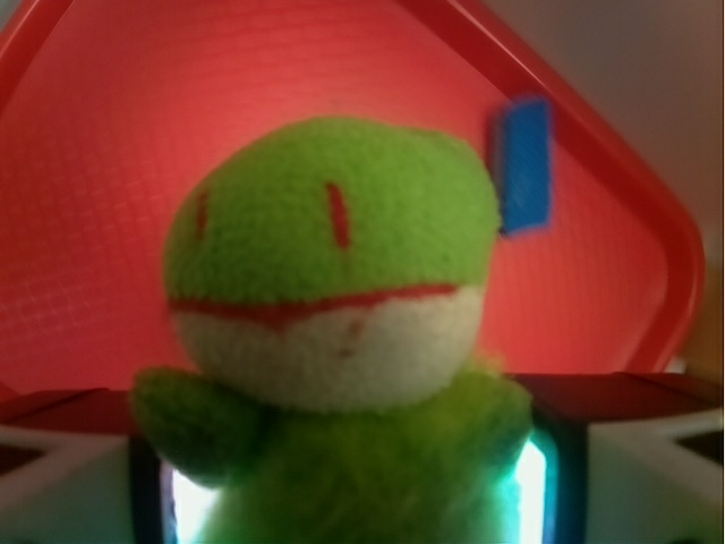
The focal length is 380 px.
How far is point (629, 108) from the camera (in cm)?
20.8
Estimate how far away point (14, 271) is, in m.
0.173
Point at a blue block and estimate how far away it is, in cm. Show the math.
Position in the image: (525, 164)
Edges: (520, 98), (520, 232)
Size in pixels = 232 - 98 = 134 px
Actual size: about 7.7 cm
Distance from the camera = focal length * actual size / size in pixels = 380 * 7.7 / 134 = 21.8 cm
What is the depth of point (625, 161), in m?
0.217
